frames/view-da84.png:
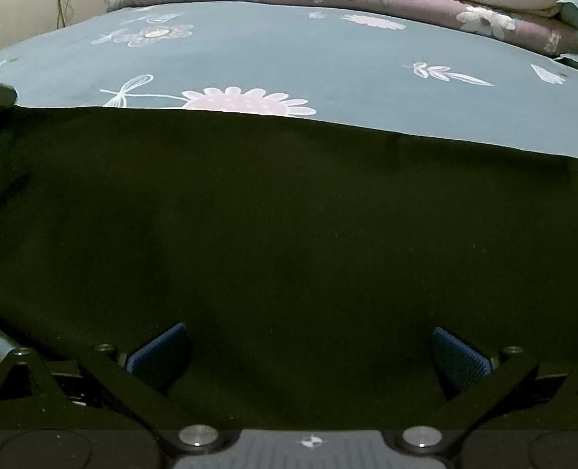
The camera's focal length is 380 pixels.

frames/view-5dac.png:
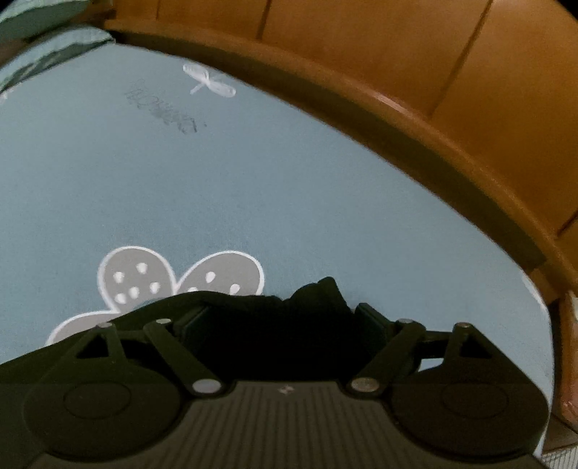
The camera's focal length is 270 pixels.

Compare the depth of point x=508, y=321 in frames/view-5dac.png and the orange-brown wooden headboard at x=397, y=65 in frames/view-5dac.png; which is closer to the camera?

Point x=508, y=321 in frames/view-5dac.png.

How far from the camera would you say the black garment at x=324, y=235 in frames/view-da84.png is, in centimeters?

About 18.8 cm.

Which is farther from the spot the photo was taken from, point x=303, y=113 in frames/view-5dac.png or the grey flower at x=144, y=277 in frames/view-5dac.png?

Point x=303, y=113 in frames/view-5dac.png.

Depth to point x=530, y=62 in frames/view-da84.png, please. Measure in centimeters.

About 61.0 cm.

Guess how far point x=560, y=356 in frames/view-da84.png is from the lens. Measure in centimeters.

About 12.5 cm.

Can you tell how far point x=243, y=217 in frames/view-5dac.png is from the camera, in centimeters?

About 20.1 cm.

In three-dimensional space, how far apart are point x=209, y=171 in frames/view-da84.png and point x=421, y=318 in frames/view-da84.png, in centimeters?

About 15.3 cm.

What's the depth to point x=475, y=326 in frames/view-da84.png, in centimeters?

About 14.4 cm.

